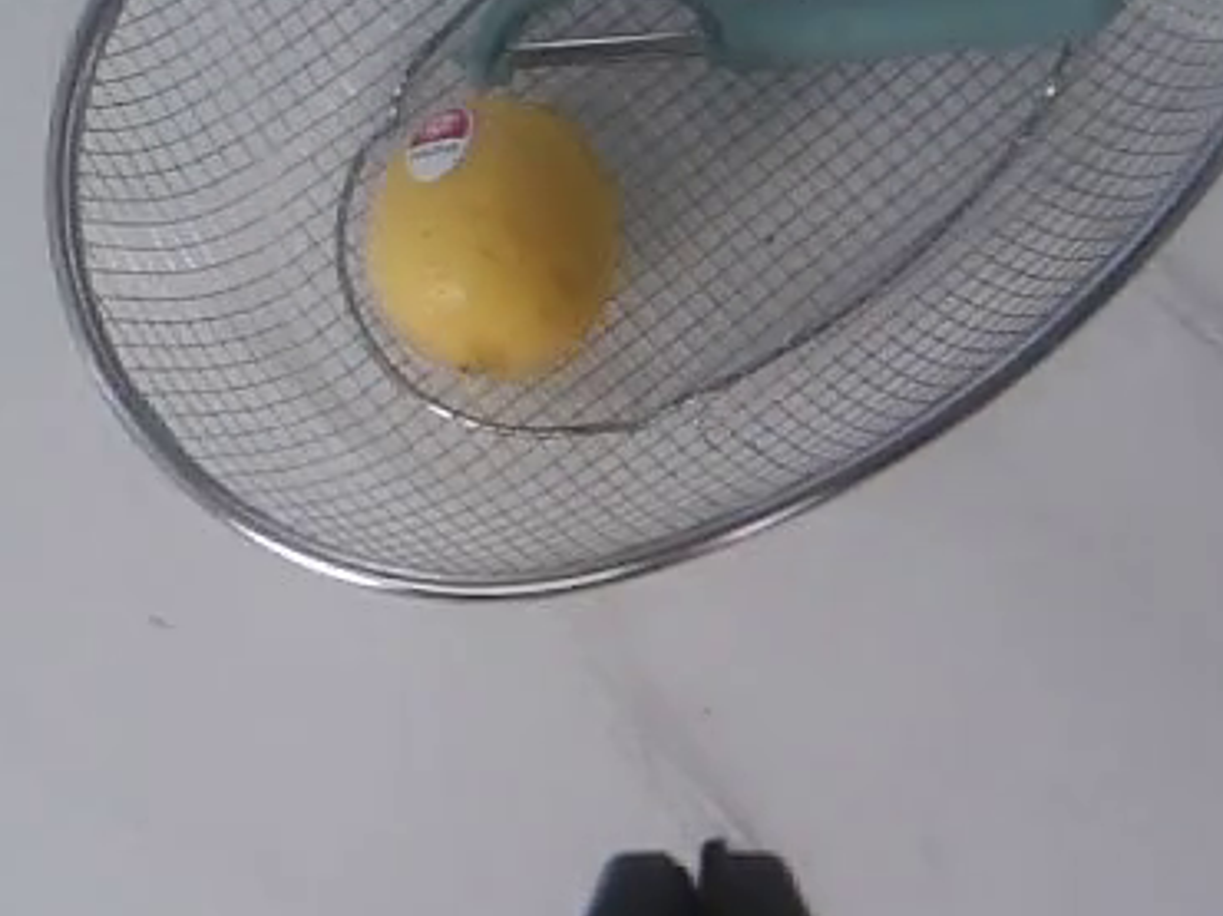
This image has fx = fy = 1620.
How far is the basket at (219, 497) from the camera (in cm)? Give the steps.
Real size ≈ 25.5 cm
Edges: (47, 208), (1188, 208)
Size in the image = 1188 - 47 = 1141 px
Distance = focal length * real size / size in the image = 1620 * 25.5 / 1141 = 36.2 cm
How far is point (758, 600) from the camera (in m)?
0.41
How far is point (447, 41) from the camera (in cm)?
43.5
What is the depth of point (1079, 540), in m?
0.41
